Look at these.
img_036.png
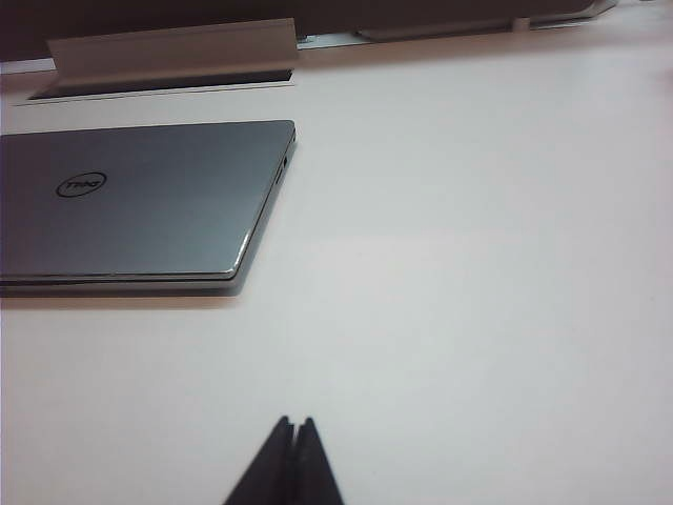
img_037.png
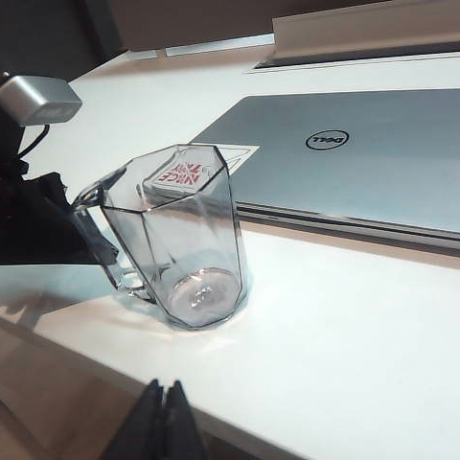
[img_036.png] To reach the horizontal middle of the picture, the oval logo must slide right.
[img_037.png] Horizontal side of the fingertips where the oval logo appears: right
